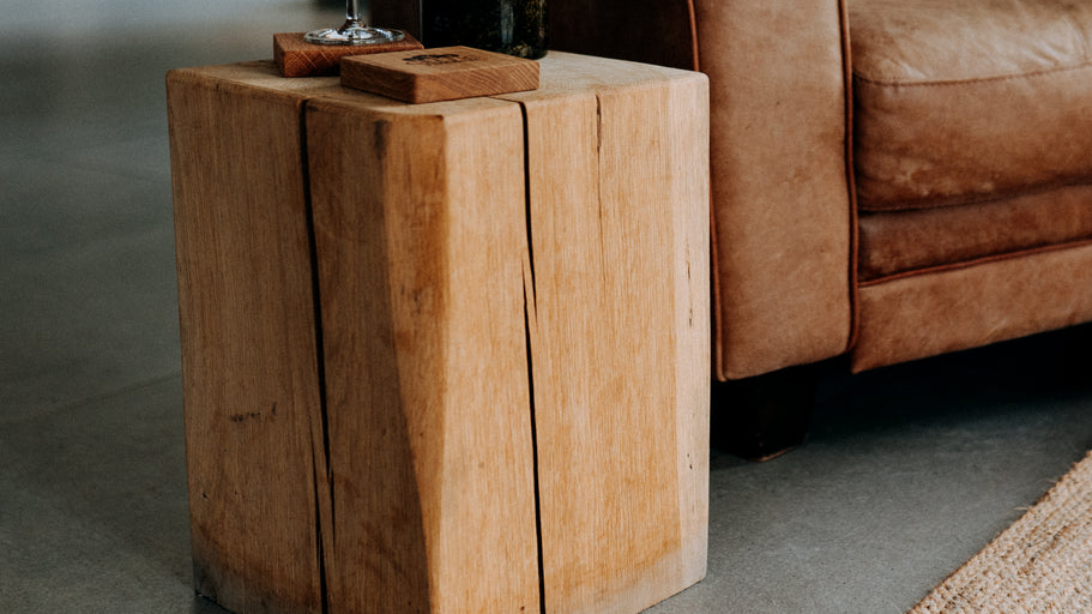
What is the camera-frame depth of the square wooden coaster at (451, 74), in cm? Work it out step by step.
Edges: (340, 79), (539, 70)
Physical size across the line of sight ≈ 13.4 cm
Apparent size = √((539 − 340)² + (79 − 70)²) = 199 px
Focal length ≈ 1440 px
Depth = focal length × physical size ÷ apparent size = 1440 × 13.4 ÷ 199 = 97.0 cm
